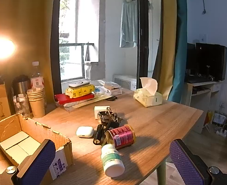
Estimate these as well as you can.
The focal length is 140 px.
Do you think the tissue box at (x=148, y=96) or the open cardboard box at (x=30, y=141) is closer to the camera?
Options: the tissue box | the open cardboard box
the open cardboard box
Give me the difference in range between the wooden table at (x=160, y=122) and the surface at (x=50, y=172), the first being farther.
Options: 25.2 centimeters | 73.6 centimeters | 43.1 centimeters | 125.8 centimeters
25.2 centimeters
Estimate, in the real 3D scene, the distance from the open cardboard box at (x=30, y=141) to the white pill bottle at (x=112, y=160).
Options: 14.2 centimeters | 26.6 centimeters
26.6 centimeters
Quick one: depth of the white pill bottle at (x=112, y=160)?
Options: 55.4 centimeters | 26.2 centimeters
26.2 centimeters
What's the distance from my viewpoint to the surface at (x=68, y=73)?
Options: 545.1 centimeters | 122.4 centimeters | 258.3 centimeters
258.3 centimeters
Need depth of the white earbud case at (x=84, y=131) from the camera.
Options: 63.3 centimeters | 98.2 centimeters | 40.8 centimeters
40.8 centimeters
